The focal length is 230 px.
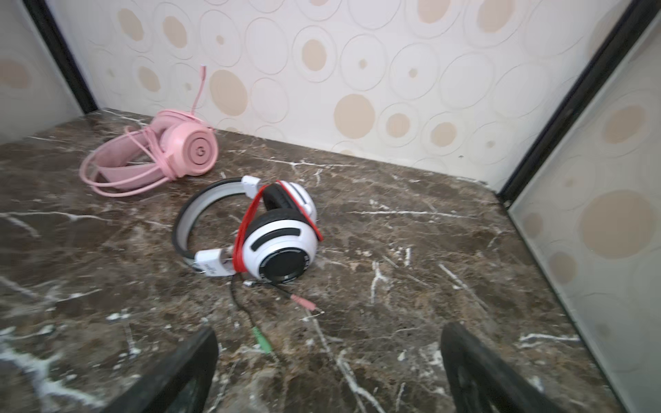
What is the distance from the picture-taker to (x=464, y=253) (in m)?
0.417

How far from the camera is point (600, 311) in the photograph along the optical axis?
1.210 feet

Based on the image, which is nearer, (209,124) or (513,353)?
(513,353)

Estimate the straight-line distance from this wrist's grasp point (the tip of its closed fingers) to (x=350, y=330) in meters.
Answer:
0.229

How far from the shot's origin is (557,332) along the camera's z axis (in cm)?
32.5

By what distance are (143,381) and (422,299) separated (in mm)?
343

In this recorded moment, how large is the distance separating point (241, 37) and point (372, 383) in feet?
2.149

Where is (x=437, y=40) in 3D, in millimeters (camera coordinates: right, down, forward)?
(215, -307, 464)

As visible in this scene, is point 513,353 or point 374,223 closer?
point 513,353

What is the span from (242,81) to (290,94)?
126mm

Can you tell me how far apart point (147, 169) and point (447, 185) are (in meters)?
0.638

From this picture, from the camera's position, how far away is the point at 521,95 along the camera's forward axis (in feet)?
1.605

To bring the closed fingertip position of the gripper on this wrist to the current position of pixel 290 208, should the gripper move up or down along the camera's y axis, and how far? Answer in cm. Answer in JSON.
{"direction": "up", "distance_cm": 4.5}

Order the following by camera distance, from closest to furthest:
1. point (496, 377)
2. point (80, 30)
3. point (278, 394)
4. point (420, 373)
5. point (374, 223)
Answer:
point (496, 377) → point (278, 394) → point (420, 373) → point (374, 223) → point (80, 30)

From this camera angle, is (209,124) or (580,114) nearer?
(580,114)

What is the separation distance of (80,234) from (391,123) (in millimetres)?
626

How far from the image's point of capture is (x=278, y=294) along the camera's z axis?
0.323 meters

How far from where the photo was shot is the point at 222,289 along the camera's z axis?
0.319 m

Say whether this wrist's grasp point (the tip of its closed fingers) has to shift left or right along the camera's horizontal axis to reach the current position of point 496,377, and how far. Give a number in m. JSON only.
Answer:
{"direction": "right", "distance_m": 0.049}

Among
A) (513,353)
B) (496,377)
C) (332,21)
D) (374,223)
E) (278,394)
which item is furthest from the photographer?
(332,21)

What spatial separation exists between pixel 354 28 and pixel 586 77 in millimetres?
453

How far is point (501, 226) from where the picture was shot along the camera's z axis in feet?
1.583

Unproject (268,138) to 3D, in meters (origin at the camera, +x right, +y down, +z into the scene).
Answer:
(-0.174, -0.174, 0.656)

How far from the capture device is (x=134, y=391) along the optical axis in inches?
2.42

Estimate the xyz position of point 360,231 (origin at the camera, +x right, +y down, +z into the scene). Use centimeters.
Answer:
(5.6, 4.7, 42.7)

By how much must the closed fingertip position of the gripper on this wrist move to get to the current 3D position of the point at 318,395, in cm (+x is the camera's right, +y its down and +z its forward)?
(-1.1, 14.0, 15.2)

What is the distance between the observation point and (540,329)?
32.6 cm
